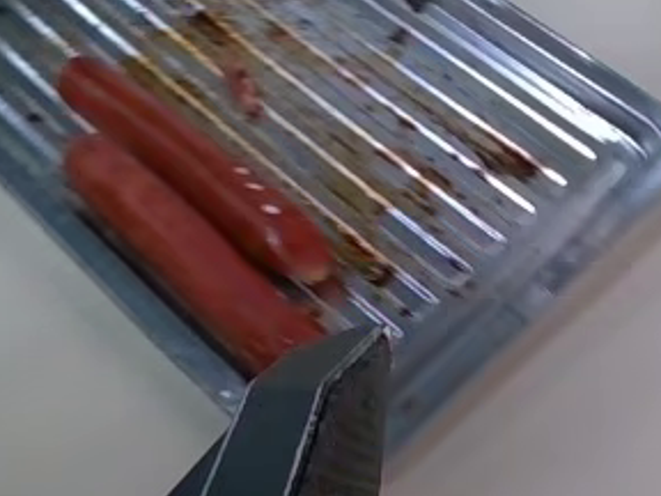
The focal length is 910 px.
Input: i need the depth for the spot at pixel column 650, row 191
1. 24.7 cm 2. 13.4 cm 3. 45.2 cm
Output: 1.
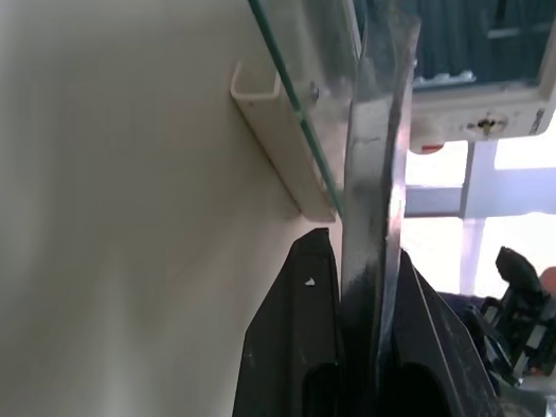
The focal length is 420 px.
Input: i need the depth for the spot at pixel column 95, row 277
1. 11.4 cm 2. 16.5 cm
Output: 1.
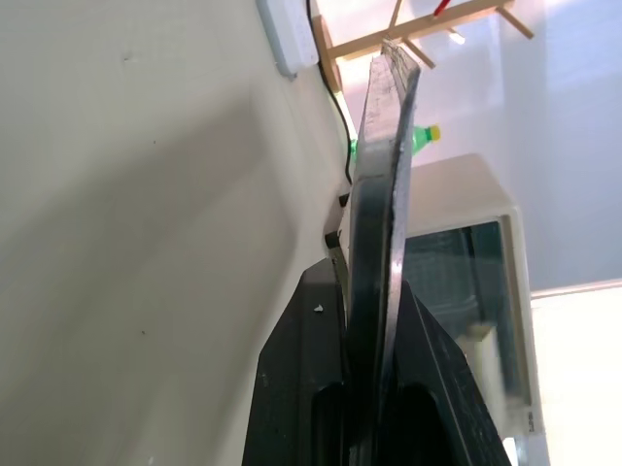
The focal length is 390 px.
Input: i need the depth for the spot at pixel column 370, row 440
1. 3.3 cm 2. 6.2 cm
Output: 2.
